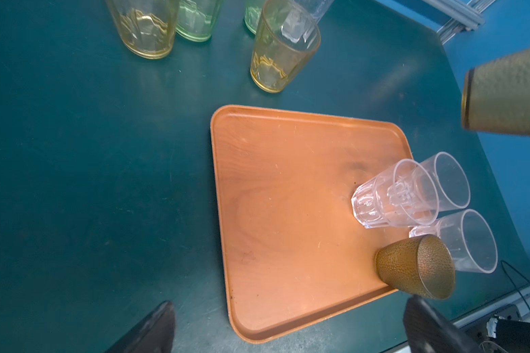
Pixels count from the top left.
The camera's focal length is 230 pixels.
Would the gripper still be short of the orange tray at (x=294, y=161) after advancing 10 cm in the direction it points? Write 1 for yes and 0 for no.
1
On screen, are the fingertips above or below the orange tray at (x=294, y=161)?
below
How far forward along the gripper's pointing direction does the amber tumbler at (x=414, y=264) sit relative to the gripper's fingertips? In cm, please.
13.8
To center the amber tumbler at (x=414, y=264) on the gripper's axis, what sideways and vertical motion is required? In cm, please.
15.4 right; 12.3 down
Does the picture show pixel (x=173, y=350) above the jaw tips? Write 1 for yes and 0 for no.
0
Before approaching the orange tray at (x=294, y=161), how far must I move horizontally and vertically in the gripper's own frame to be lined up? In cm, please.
1.2 right; 4.2 down
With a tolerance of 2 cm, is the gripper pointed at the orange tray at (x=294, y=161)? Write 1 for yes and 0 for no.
0
